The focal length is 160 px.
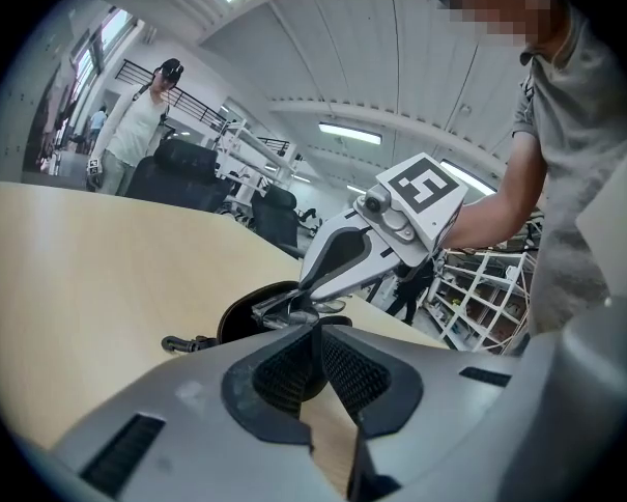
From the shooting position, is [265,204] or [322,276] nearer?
[322,276]

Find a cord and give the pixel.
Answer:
(187, 343)

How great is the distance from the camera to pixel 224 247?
0.389 metres

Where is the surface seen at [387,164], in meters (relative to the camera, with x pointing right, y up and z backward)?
(1.756, 2.090, -3.279)

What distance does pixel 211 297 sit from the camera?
0.217m

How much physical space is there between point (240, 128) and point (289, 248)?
8.913 ft

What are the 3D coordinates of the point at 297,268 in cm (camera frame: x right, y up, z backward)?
(-5.0, -5.5, -50.0)

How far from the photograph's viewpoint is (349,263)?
0.158 metres

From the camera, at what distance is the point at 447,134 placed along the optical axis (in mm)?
1465

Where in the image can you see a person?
(142, 120)

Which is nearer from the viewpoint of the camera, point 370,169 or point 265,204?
point 265,204

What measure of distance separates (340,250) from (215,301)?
20.1 cm

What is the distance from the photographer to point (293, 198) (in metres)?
1.320

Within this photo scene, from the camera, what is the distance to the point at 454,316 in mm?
2264

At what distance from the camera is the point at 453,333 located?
224.8 cm

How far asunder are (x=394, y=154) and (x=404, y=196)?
3.620 metres

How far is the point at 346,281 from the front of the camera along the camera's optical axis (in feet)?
0.503

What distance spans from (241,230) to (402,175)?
1.935ft

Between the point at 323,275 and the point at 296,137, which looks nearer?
the point at 323,275
